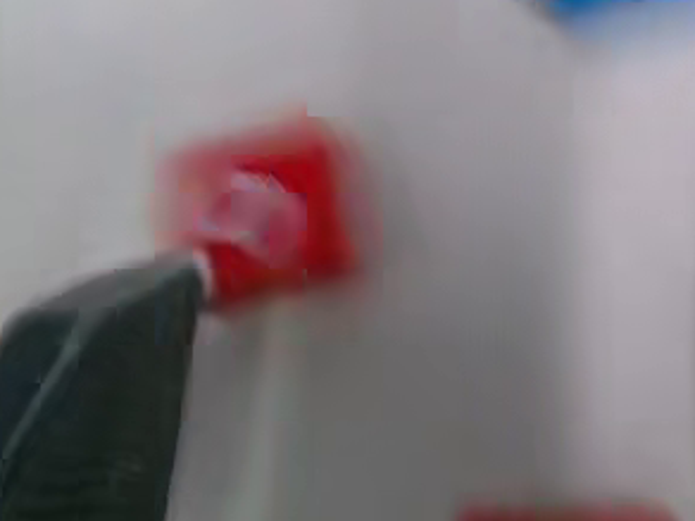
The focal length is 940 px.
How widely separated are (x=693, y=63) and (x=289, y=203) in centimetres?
6.8

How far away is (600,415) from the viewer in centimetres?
12.6

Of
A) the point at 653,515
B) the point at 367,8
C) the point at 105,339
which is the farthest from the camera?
the point at 367,8

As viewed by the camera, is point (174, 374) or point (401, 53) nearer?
point (174, 374)

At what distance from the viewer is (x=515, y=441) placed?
12.9 cm

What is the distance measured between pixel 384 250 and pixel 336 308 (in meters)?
0.011

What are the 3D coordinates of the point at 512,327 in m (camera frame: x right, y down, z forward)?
(0.024, 0.010, 0.136)

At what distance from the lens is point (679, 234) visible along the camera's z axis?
0.134 metres

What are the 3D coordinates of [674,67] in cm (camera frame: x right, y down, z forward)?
(5.2, -3.1, 14.4)

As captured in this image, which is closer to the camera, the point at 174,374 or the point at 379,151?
the point at 174,374

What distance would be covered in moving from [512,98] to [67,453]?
0.100 m

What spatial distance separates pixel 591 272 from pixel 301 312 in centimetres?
4.5

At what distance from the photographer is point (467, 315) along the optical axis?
0.455 feet

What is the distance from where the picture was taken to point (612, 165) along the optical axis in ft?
0.464

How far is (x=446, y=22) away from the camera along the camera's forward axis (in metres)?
0.158

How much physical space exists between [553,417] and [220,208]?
0.063m

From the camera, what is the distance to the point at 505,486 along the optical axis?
12.6cm

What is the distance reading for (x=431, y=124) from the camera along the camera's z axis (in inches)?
5.96

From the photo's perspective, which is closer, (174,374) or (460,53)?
(174,374)

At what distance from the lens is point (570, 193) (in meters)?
0.141

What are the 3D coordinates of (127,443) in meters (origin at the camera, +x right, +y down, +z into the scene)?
(-0.018, 0.015, 0.080)

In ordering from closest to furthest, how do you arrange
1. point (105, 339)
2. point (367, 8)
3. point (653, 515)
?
point (105, 339), point (653, 515), point (367, 8)

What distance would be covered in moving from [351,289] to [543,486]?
42 mm
